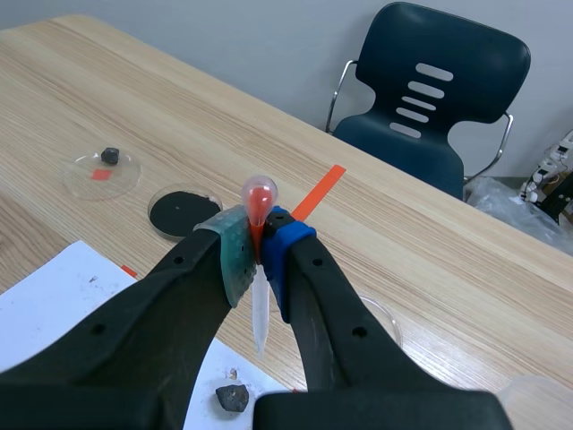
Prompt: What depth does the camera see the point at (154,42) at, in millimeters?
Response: 1065 mm or so.

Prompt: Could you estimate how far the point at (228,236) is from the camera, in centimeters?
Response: The depth is 10.3 cm.

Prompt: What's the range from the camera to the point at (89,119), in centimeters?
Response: It's about 51.9 cm away.

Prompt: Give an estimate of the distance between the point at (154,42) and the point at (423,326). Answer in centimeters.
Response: Estimated: 109.7 cm.

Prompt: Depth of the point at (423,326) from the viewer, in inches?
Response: Around 15.5 in.

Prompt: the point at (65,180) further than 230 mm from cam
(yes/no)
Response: Yes.

